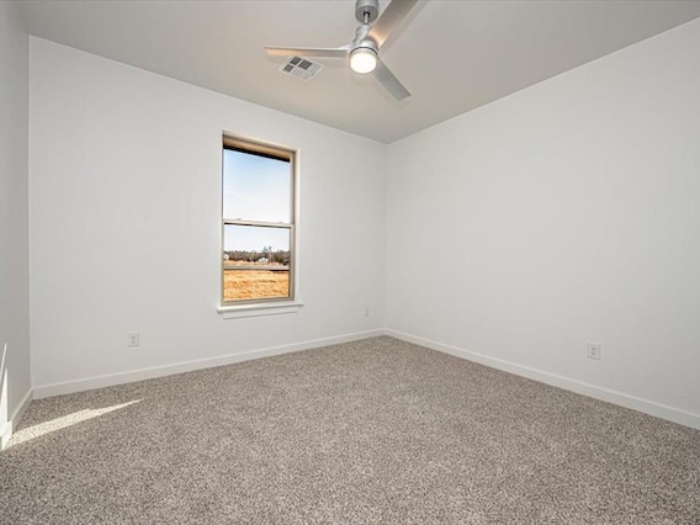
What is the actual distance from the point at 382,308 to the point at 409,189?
1.60 meters

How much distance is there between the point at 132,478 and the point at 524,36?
3465mm

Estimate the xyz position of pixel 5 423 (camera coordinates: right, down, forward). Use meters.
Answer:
(-1.88, 0.88, 1.67)

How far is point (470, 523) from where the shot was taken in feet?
4.25

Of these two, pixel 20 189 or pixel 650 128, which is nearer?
pixel 20 189

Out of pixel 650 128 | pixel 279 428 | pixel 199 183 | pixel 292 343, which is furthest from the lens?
pixel 292 343

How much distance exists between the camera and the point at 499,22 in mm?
2163

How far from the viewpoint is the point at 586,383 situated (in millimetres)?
2631

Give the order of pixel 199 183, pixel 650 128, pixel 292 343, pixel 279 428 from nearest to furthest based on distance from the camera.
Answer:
1. pixel 279 428
2. pixel 650 128
3. pixel 199 183
4. pixel 292 343

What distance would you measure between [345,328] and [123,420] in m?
2.49

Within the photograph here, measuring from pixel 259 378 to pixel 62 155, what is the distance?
2.27 m

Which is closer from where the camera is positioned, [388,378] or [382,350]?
[388,378]

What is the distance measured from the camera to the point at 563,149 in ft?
9.13

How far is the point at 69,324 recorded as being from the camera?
231cm

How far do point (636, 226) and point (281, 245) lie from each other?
307cm

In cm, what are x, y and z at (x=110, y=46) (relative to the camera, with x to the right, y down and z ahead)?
(-178, -160, 231)

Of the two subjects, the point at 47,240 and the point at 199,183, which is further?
the point at 199,183

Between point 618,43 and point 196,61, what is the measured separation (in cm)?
310

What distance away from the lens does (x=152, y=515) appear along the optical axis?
4.06 feet

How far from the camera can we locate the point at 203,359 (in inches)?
116

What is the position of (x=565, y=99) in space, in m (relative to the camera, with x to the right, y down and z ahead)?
(1.75, -1.34, 2.75)

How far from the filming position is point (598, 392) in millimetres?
2557

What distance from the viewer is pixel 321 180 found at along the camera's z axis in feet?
12.4
